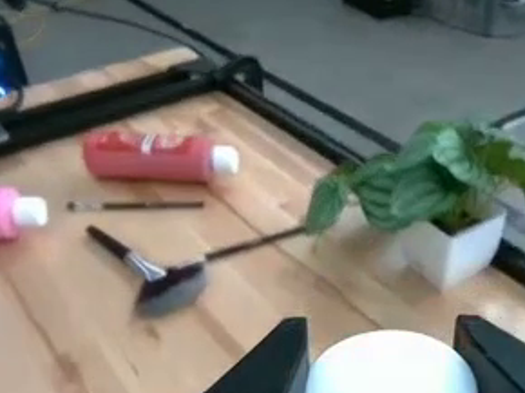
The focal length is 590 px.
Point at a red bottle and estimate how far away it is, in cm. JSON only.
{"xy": [125, 154], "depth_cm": 62.3}
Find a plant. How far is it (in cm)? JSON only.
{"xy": [435, 183], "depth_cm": 43.0}
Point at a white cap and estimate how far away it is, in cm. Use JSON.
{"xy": [28, 209], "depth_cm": 55.5}
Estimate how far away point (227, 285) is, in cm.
52.0
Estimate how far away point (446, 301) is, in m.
0.50
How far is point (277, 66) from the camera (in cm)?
309.3
